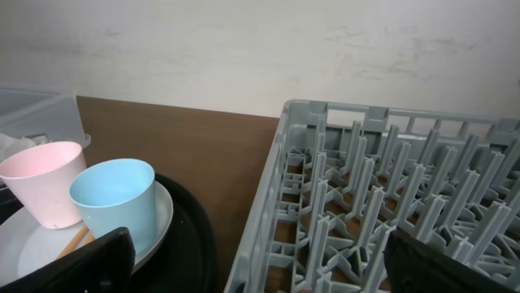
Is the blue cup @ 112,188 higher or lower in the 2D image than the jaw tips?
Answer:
The blue cup @ 112,188 is higher in the 2D image.
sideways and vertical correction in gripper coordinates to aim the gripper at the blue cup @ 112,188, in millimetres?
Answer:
It's 161 millimetres to the left and 91 millimetres down.
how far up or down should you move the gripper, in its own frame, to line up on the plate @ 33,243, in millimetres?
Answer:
The up/down offset of the plate @ 33,243 from the tool axis, in the tool frame, is 151 millimetres down.
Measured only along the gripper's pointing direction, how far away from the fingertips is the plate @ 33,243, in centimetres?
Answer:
Approximately 14.8 centimetres.
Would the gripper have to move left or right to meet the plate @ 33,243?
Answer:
Should be left.
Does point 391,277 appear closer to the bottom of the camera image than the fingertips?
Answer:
Yes.
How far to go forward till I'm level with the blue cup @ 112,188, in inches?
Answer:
6.7 inches.
